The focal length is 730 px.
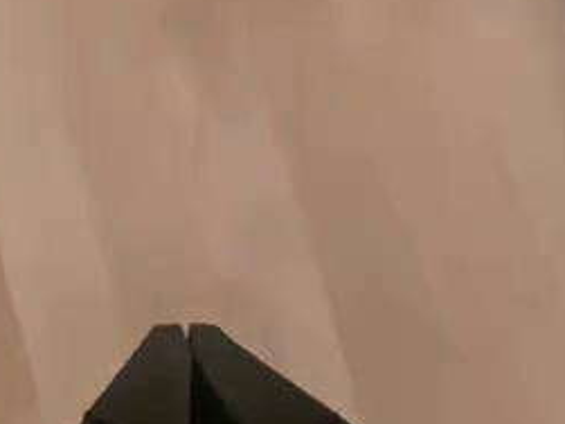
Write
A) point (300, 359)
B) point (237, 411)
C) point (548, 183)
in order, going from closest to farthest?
point (237, 411) → point (300, 359) → point (548, 183)

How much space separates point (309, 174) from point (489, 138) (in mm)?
88

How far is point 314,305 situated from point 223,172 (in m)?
0.076

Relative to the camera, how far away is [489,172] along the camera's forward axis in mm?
378

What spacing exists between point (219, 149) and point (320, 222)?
0.059 meters

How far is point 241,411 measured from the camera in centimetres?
7.8

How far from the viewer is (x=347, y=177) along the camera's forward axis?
1.203 ft

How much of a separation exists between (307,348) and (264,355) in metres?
0.020

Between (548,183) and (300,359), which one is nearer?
(300,359)

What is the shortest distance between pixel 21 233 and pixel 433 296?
19.7cm

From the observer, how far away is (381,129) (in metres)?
0.373

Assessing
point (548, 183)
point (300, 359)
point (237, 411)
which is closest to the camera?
point (237, 411)

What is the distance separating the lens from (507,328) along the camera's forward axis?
36.8 cm

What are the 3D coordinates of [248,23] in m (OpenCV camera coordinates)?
(-0.018, -0.093, 0.371)

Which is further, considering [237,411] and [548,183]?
[548,183]

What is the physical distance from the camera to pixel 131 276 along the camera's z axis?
1.119 ft

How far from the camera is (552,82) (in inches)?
15.37

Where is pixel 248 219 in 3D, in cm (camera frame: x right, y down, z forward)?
(-1.7, 0.4, 35.5)

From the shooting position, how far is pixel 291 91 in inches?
14.52

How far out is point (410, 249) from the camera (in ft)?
1.202

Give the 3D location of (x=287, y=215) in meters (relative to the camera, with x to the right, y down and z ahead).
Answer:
(0.000, 0.002, 0.359)

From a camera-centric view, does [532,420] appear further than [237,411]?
Yes

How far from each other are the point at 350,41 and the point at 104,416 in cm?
32.5
